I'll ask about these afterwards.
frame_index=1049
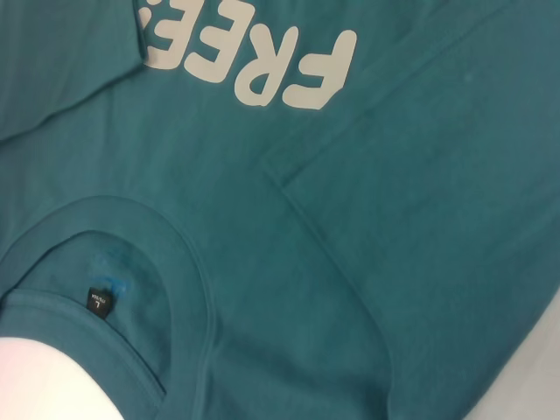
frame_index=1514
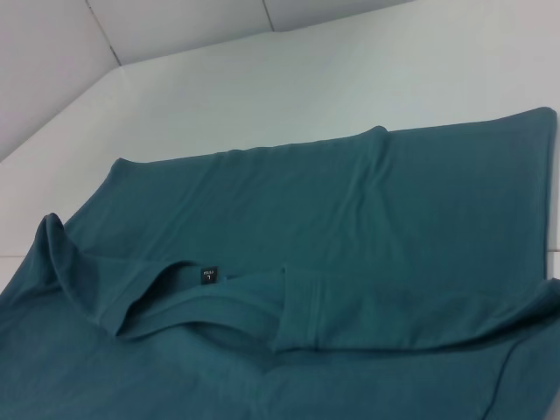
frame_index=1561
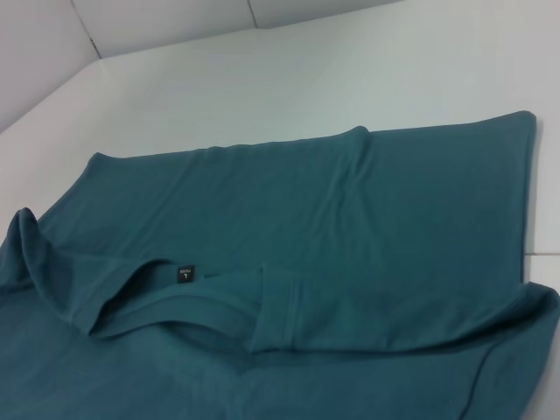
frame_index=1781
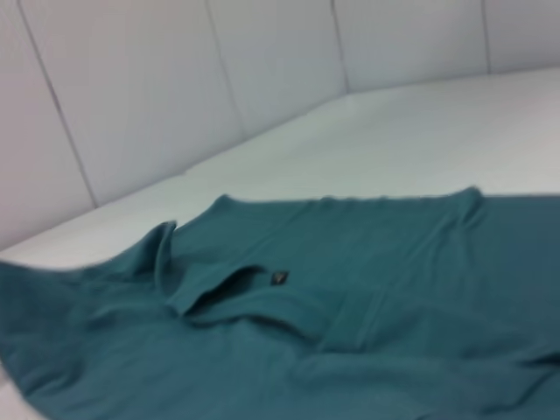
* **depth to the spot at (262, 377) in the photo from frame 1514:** 35.7 cm.
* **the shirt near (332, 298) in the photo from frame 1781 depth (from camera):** 44.8 cm.
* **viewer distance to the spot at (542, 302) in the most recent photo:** 36.8 cm.
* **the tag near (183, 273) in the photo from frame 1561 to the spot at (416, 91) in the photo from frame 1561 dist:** 33.7 cm.
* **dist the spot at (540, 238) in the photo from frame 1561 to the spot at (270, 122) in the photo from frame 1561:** 37.3 cm.
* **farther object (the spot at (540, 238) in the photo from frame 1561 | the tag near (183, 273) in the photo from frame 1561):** The tag near (183, 273) in the photo from frame 1561.
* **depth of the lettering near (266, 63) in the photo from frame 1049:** 31.8 cm.
